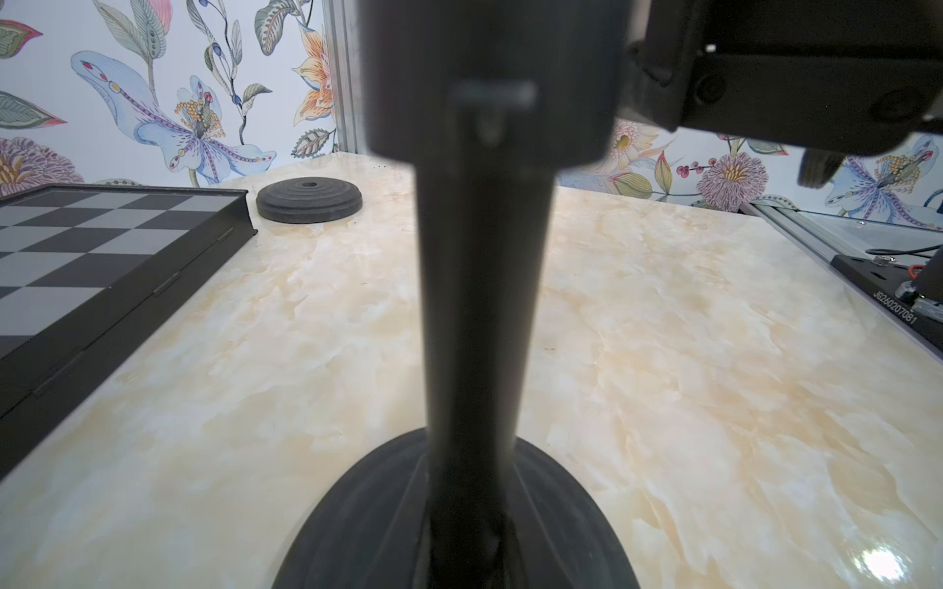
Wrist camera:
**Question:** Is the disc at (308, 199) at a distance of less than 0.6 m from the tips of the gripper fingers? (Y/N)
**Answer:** Y

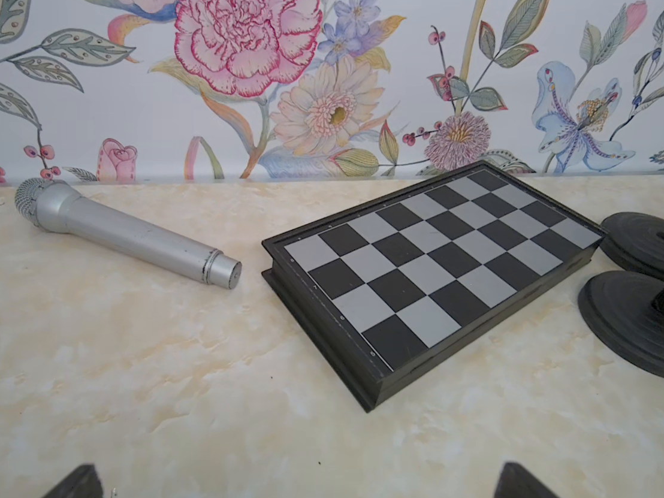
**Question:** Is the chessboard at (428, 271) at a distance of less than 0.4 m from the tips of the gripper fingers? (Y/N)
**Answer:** Y

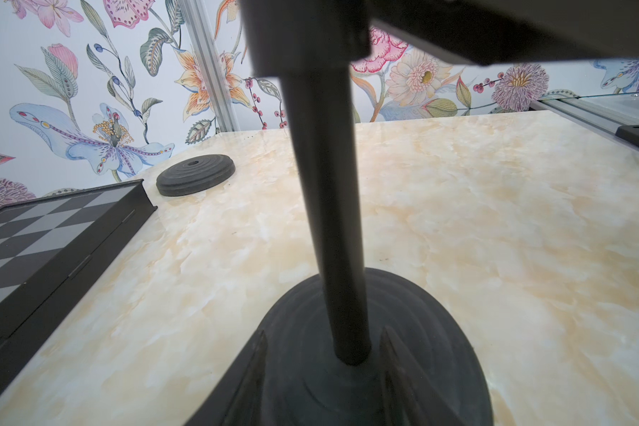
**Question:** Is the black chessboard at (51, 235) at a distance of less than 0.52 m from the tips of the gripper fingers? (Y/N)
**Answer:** Y

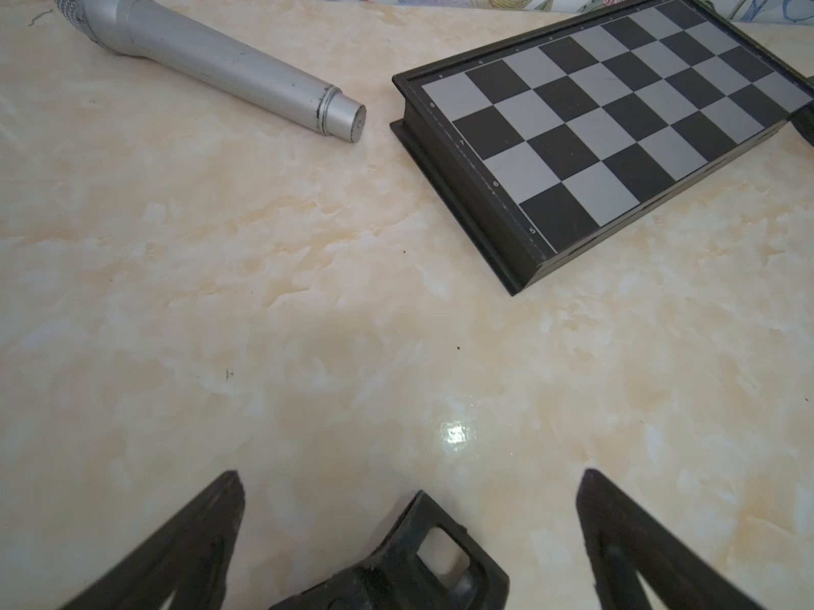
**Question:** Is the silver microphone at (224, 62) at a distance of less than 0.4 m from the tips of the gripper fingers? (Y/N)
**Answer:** Y

